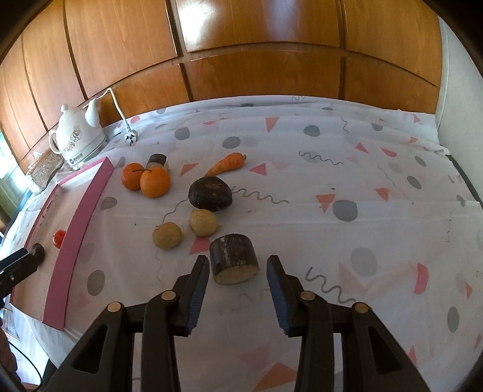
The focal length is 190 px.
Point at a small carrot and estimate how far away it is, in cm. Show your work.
Location: (228, 163)
Opposite edges: (208, 170), (246, 156)
Apparent size = sqrt((246 - 208)^2 + (170 - 156)^2) = 40 px
Real size: about 5.3 cm
Distance from the camera = focal length * real size / apparent size = 190 * 5.3 / 40 = 25.2 cm
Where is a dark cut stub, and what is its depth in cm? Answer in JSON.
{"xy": [234, 262], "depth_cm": 12.1}
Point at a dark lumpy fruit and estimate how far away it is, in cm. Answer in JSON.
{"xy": [210, 193], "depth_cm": 18.2}
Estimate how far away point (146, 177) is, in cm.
20.7
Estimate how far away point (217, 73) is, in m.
0.355
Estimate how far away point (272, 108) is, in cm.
36.1
